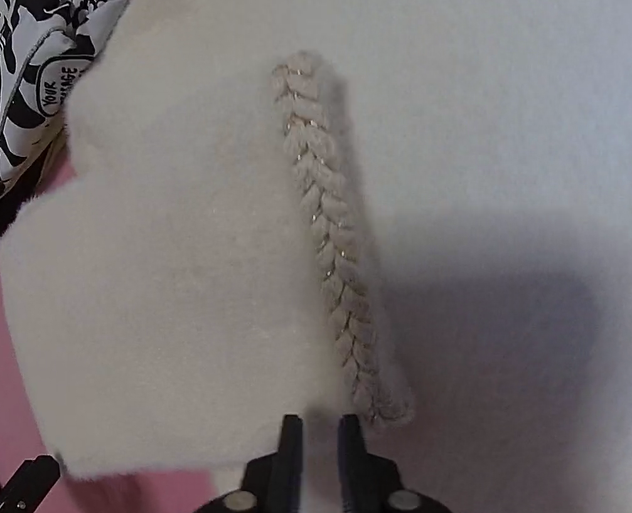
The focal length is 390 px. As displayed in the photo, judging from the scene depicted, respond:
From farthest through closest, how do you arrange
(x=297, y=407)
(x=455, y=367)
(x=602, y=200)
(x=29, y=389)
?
1. (x=29, y=389)
2. (x=297, y=407)
3. (x=455, y=367)
4. (x=602, y=200)

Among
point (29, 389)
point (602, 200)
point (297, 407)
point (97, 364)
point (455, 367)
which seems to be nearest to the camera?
point (602, 200)

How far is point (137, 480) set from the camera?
0.697ft

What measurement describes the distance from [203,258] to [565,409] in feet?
0.46

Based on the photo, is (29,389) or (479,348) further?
(29,389)

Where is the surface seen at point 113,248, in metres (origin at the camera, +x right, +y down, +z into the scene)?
(-0.097, -0.007, 0.166)

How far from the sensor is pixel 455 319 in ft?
0.36

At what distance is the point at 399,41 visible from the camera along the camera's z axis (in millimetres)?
112

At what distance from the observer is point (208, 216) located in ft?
0.47

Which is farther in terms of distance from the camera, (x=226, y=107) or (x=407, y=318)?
(x=226, y=107)

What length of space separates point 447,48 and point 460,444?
0.13 meters

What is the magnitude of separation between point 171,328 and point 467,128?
0.14m

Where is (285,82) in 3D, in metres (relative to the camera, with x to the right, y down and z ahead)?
(-0.011, -0.062, 0.125)

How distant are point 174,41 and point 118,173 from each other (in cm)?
6.9

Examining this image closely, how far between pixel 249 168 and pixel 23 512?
0.22m

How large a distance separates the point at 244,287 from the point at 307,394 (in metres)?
0.05

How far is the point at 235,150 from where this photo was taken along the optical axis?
0.14 metres

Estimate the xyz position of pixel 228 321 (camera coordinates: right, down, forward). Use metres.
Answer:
(-0.035, 0.025, 0.147)

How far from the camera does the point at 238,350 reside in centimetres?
14.6

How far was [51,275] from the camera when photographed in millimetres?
182

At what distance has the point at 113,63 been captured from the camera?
0.546 ft

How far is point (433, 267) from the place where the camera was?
0.11 meters

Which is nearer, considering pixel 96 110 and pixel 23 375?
pixel 96 110
